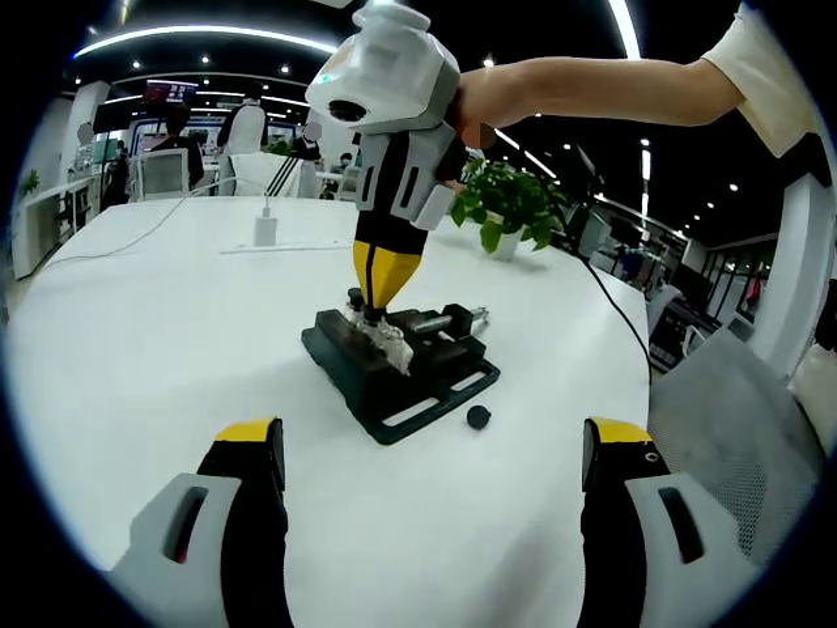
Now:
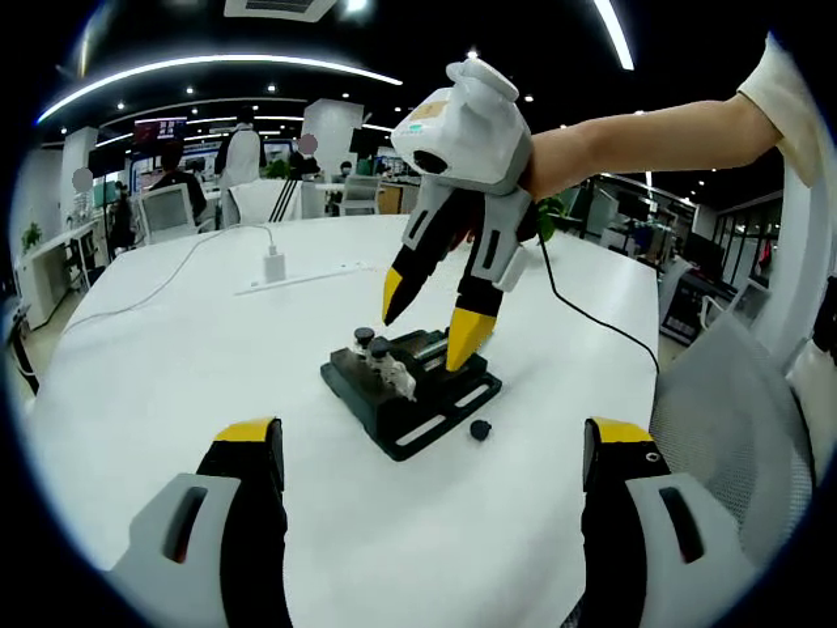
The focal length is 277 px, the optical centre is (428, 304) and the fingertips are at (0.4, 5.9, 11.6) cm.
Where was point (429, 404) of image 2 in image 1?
[421, 387]
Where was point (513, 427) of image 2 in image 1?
[510, 417]
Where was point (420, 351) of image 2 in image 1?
[417, 324]
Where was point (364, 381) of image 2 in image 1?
[354, 344]
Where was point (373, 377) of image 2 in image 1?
[364, 342]
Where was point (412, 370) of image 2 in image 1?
[409, 339]
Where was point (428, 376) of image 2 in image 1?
[425, 351]
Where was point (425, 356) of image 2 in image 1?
[423, 330]
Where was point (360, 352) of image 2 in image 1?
[351, 315]
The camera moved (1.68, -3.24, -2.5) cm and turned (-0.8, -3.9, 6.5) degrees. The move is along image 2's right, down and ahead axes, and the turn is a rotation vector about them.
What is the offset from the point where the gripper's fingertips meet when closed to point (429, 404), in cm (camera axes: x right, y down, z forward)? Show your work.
In image 1: (421, 387)
Lens distortion: too large to triangulate
Estimated depth ≈ 24.2 cm
Right of the camera ≈ 0.1 cm
Down from the camera ≈ 9.2 cm
Offset = (right, down, depth) - fingertips = (0.1, 9.2, 24.2) - (0.4, 5.9, 11.6) = (-0.3, 3.3, 12.6) cm
If I closed now, would that point be between the fingertips? no
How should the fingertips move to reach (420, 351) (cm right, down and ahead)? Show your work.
In image 1: (417, 324)
Lens distortion: small
Corrected for the turn = (417, 324) rotated by (0.8, 3.9, -6.5) degrees = (438, 320)
Shift in y = 320 - 351 = -31 px
Pixels from centre = 320 - 304 = 16 px
Depth = (focal length × move down - pixels from centre × move ahead) / shift = (277 × (-3.24) - 16 × (-2.5)) / (-31) = (-897.48 - (-40)) / (-31) = -857.48 / (-31) = 27.7 cm
Right of the camera = (x - centre x) × depth / focal length = (420 - 428) × 27.7 / 277 = -0.8 cm
Down from the camera = (y - centre y) × depth / focal length = (351 - 304) × 27.7 / 277 = 4.7 cm
Offset = (right, down, depth) - fingertips = (-0.8, 4.7, 27.7) - (0.4, 5.9, 11.6) = (-1.2, -1.2, 16.1) cm
If I closed now, would that point be between the fingertips? no
